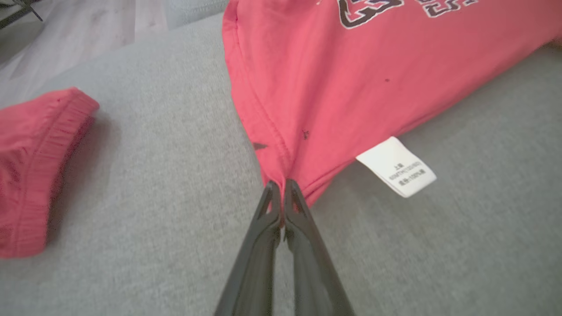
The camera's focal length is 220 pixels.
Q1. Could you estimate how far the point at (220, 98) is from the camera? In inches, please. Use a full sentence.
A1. Relative to the camera, the point at (220, 98) sits at a depth of 7.2 inches.

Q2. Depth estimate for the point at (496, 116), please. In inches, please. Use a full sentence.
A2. The camera is separated from the point at (496, 116) by 5.7 inches.

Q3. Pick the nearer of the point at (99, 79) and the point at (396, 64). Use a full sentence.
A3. When the point at (99, 79) and the point at (396, 64) are compared by distance to the camera, the closer is the point at (396, 64).

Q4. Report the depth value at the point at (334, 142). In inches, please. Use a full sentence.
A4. The point at (334, 142) sits 5.2 inches from the camera.

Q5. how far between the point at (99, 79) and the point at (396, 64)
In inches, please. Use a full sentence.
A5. The point at (396, 64) lies at a distance from the point at (99, 79) of about 12.0 inches.

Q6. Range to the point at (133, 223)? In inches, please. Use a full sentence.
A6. The point at (133, 223) appears at a camera distance of 5.4 inches.

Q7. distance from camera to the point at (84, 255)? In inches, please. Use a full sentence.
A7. The distance from the camera to the point at (84, 255) comes out to 5.2 inches.

